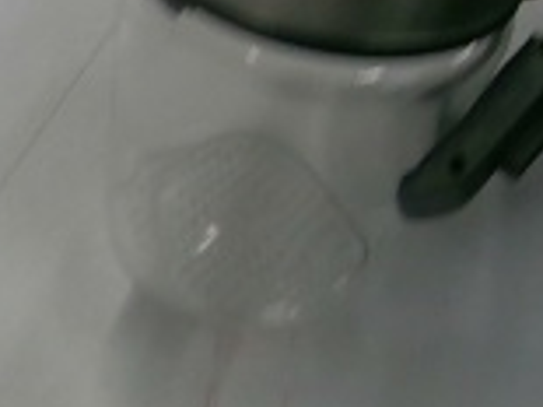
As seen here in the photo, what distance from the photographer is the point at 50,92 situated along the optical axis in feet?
0.94

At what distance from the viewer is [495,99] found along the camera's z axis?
5.93 inches

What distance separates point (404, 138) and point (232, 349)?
112mm

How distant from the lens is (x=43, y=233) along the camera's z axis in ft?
0.80

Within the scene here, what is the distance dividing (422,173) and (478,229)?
0.497ft

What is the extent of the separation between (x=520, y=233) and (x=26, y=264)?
17.7 centimetres

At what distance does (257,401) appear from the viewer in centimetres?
22.6

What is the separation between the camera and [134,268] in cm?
24.3

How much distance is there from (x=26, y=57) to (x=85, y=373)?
139mm

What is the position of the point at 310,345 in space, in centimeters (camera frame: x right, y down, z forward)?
(1.1, 4.5, 24.2)

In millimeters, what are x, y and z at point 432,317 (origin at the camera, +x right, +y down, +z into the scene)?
(51, 38, 261)

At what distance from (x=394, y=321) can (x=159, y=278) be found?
0.08 meters

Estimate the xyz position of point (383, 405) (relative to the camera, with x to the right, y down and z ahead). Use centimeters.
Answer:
(3.3, 6.1, 23.6)

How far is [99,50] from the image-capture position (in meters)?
0.30

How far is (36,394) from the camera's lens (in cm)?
20.9

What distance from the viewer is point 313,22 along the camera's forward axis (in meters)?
0.12

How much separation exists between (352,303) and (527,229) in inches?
3.16

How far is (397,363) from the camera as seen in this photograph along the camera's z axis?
246 mm
